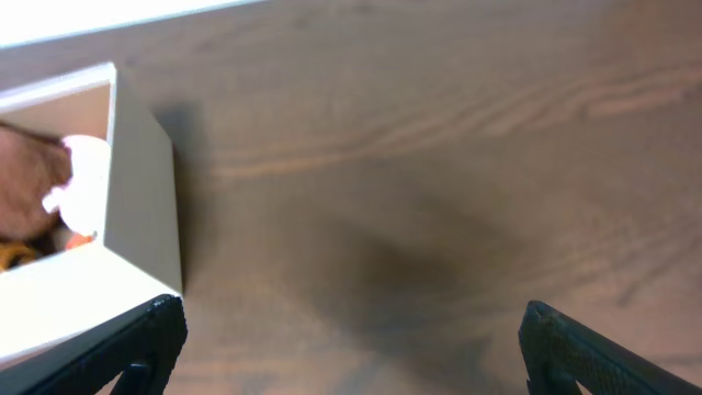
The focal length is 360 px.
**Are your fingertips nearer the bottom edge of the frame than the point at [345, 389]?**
No.

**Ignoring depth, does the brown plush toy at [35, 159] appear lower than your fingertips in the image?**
No.

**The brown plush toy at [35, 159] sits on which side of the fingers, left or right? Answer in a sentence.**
Aligning the TCP with the brown plush toy at [35, 159] requires a shift to the left.

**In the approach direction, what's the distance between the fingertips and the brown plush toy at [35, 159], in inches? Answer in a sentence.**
Projected onto the approach axis, the distance from the fingertips to the brown plush toy at [35, 159] comes to 8.0 inches.

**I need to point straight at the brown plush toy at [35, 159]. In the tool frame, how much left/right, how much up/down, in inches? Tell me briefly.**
The gripper should go 10.2 inches left and 0.9 inches down.

